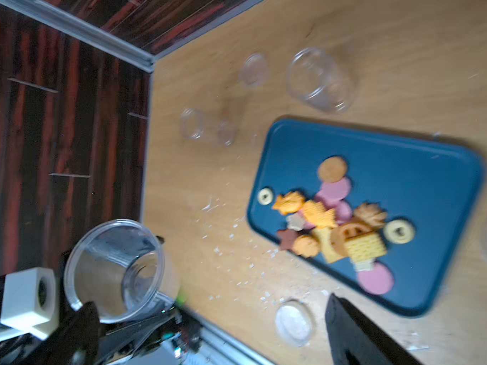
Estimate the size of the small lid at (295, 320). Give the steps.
Actual span ≈ 7.8 cm
Endpoints: (284, 341), (304, 305)
Span in pixels = √((304 − 284)² + (341 − 305)²) = 41 px
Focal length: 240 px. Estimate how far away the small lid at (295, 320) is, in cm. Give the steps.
Depth = focal length × actual span / span in pixels = 240 × 7.8 / 41 = 45.7 cm
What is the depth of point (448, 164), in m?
0.304
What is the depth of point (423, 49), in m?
0.331
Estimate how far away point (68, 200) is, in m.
0.747
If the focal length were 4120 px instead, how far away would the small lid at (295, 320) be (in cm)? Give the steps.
Depth = focal length × actual span / span in pixels = 4120 × 7.8 / 41 = 783.8 cm
